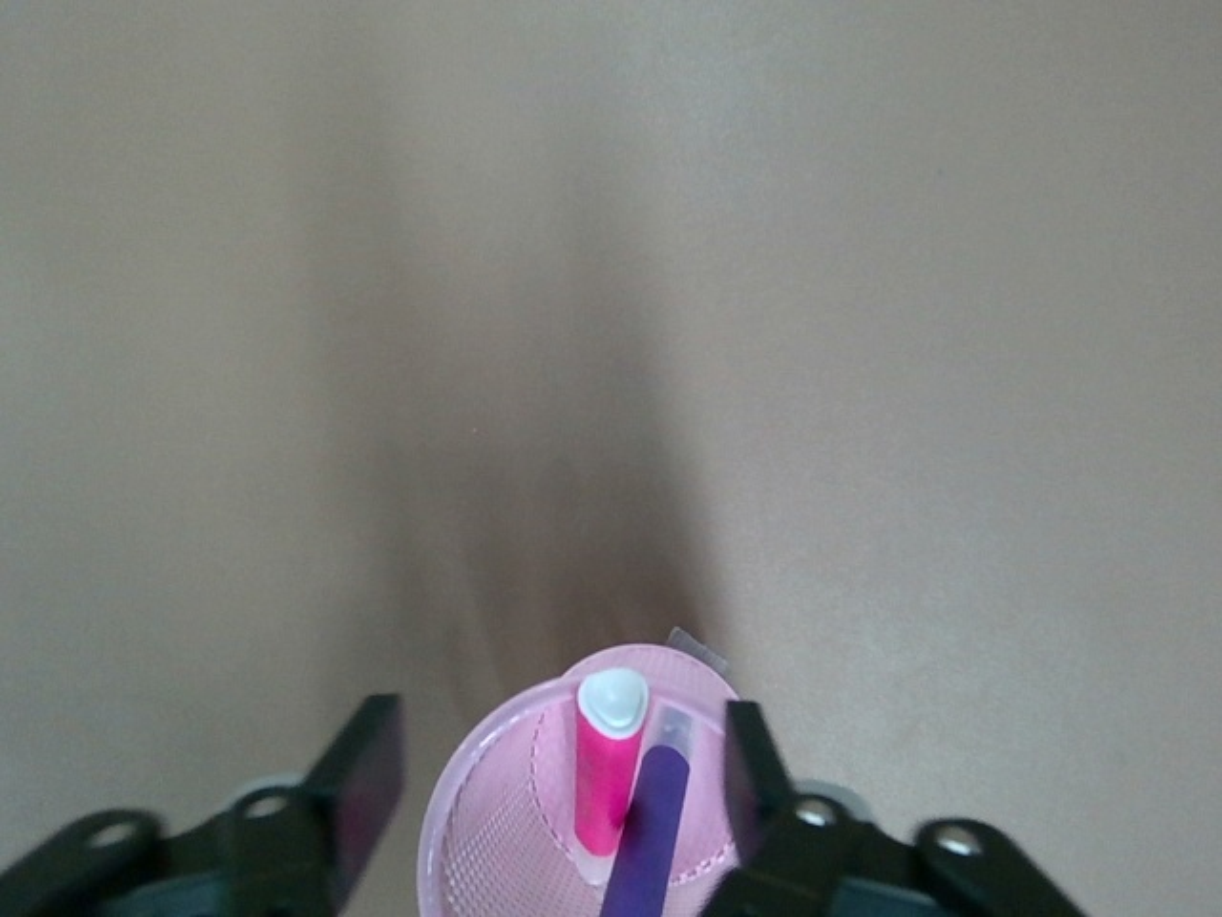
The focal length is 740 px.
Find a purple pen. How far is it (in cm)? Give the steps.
Pixel: (650, 851)
Opposite edges: (629, 810), (681, 823)
Apparent size = √((681 - 629)² + (823 - 810)²) = 54 px
Physical size ≈ 1.4 cm
Distance from the camera = focal length · physical size / apparent size = 740 · 1.4 / 54 = 19.2 cm
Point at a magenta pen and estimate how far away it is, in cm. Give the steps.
Pixel: (606, 772)
Opposite edges: (577, 761), (638, 763)
Apparent size = √((638 - 577)² + (763 - 761)²) = 61 px
Physical size ≈ 1.5 cm
Distance from the camera = focal length · physical size / apparent size = 740 · 1.5 / 61 = 18.2 cm
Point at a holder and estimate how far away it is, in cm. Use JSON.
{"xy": [487, 812], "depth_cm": 18.3}
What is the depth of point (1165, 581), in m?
0.249
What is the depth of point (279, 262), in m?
0.297
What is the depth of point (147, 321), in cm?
30.0
